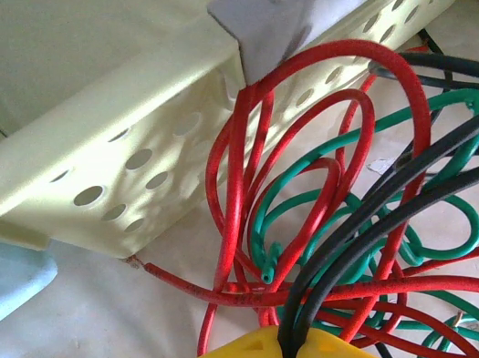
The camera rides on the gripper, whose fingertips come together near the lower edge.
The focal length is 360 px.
**Gripper vs the pale yellow perforated plastic basket seen at (102, 173) in the camera picture: move up or move down to point straight at it?**
up

**side-to-side offset of the pale yellow perforated plastic basket seen at (102, 173) from fingertips
(in m)**
left 0.043

**If the hand keeps moving straight where it points, how far until the fingertips are level with the pale yellow perforated plastic basket seen at (102, 173)? (in m) Digits only.**
0.008

